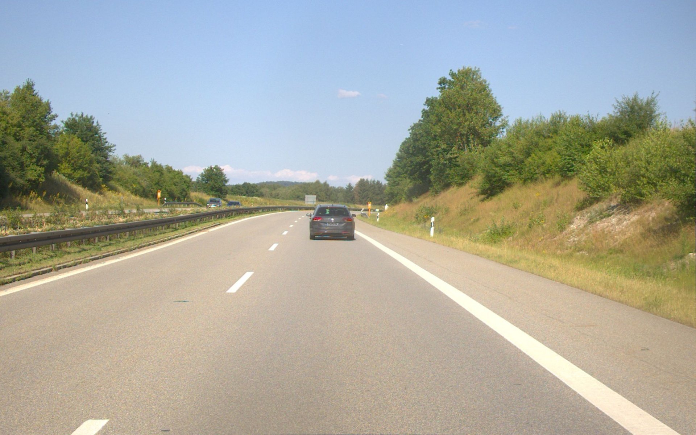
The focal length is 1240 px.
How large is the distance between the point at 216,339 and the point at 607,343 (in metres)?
4.22

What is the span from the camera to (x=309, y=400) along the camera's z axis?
946cm

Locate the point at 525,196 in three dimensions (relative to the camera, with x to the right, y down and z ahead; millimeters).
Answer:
(10811, -981, 74840)

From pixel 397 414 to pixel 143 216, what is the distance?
3373 cm

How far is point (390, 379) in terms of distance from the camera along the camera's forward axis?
1061 cm

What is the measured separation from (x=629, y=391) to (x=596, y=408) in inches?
34.5

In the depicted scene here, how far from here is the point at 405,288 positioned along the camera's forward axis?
21.6 m

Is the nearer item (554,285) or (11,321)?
(11,321)

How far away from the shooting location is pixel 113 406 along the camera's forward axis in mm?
9115

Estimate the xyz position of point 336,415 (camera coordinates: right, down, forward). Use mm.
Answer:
(-64, 1424, 8812)

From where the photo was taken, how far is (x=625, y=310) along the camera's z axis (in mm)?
17326

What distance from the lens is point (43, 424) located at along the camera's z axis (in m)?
8.41

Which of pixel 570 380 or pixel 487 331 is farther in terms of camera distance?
pixel 487 331

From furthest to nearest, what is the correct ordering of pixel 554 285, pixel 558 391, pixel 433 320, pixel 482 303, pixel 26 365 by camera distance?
pixel 554 285
pixel 482 303
pixel 433 320
pixel 26 365
pixel 558 391

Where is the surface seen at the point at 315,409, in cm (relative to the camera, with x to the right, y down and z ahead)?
(-22, 142, 907)

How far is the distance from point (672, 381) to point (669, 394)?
813 mm

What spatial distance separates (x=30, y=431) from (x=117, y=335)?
569 cm

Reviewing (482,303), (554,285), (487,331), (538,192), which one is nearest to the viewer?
(487,331)

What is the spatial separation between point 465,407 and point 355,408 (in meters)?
0.81

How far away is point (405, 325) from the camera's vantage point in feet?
49.7

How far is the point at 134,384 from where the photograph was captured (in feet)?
33.7

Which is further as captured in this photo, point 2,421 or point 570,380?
point 570,380

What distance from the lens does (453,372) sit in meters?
11.0
